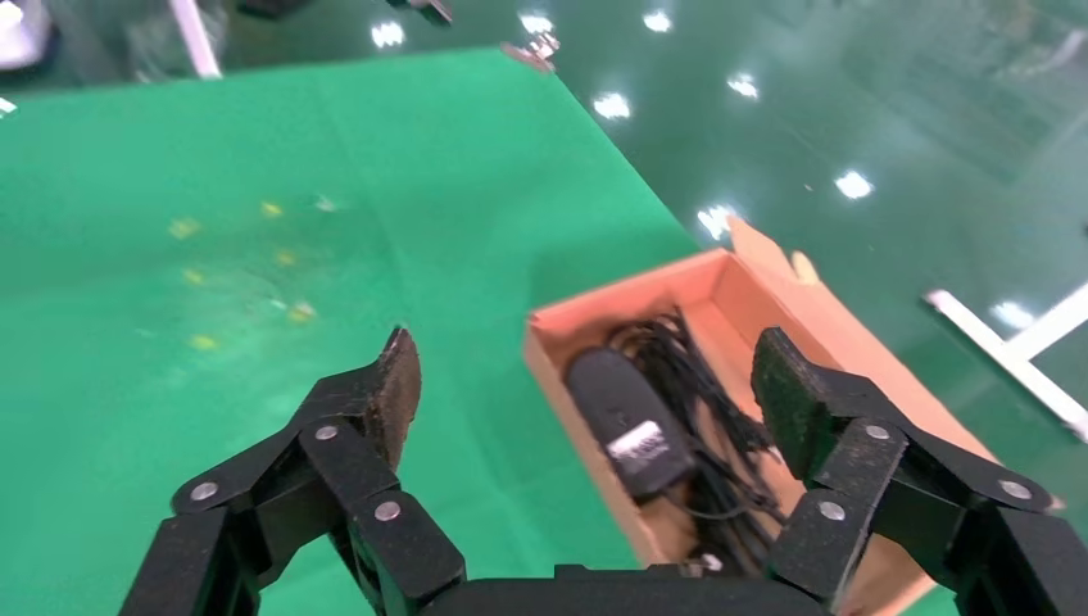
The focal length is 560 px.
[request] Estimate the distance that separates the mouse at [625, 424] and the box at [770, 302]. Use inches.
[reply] 6.2 inches.
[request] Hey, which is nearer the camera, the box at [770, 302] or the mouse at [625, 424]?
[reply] The mouse.
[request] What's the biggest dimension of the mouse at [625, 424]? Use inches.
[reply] 3.9 inches.
